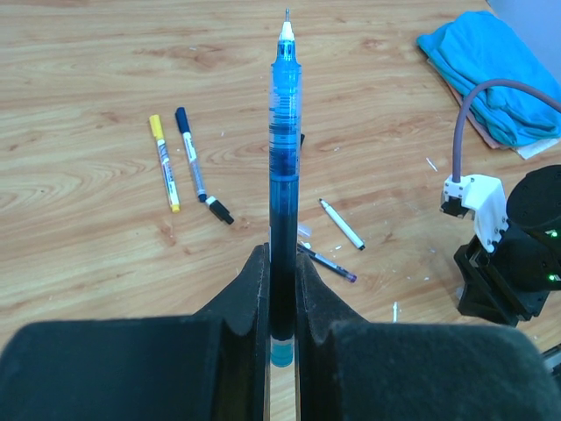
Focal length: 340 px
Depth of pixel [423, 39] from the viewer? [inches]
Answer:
24.6 inches
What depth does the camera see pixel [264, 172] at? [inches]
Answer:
18.2 inches
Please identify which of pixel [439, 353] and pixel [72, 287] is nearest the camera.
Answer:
pixel [439, 353]
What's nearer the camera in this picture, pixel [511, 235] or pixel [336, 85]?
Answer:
pixel [511, 235]
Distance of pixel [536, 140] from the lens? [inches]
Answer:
22.0 inches
